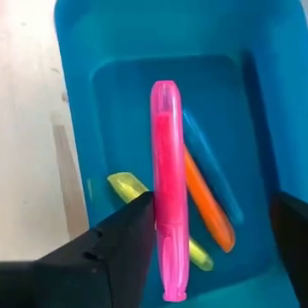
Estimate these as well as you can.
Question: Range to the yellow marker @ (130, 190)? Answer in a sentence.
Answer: I'd estimate 0.171m.

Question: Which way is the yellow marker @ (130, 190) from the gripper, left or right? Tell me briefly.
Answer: Left for the yellow marker @ (130, 190).

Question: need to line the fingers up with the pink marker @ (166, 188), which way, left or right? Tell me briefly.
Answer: Easy: left.

